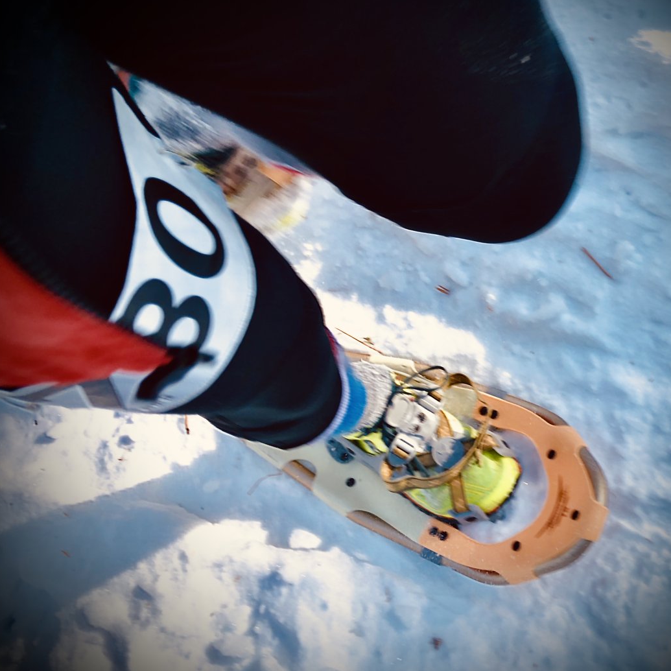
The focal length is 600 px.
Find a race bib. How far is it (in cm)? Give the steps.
Pixel: (179, 269)
Endpoints: (115, 89), (194, 397)
Size in the image = √((194 - 115)² + (397 - 89)²) = 318 px
Physical size ≈ 19.0 cm
Depth = focal length × physical size / size in the image = 600 × 19.0 / 318 = 35.8 cm
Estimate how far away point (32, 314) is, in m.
0.310
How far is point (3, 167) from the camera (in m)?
0.284
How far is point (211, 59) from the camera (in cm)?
33.8
